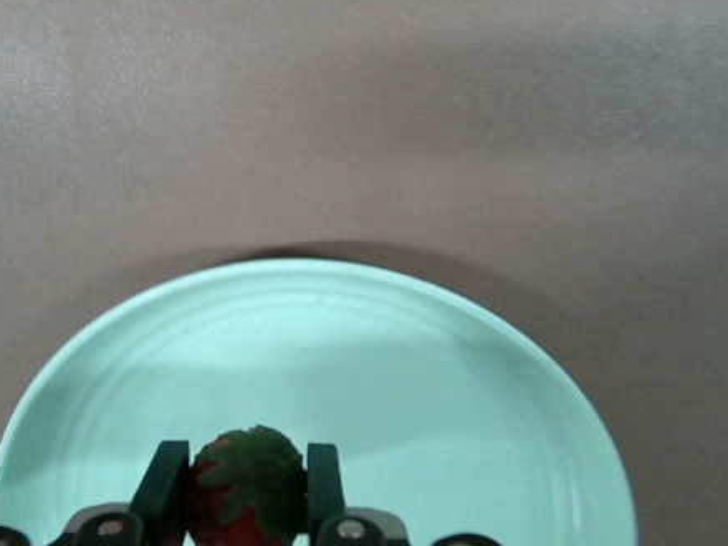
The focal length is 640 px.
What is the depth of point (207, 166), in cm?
19.6
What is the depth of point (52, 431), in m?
0.20
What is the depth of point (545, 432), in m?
0.19
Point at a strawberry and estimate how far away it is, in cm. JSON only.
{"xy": [245, 477], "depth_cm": 14.5}
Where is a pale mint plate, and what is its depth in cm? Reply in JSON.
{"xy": [464, 432], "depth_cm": 20.5}
